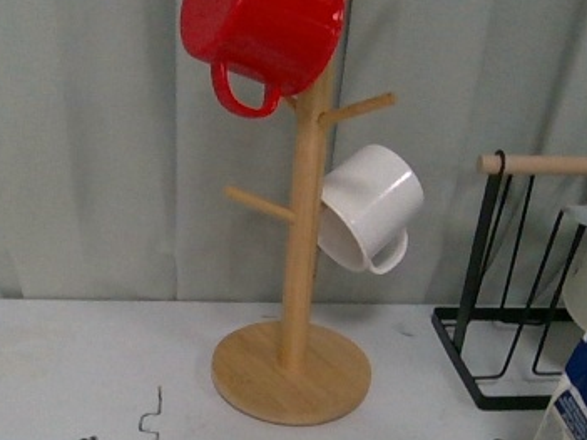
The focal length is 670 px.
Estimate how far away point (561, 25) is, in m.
0.478
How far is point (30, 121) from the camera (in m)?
0.499
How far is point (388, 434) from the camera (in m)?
0.479
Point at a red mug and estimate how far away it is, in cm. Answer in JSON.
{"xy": [260, 14], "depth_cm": 34.0}
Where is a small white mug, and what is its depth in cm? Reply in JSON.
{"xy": [372, 194], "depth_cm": 45.8}
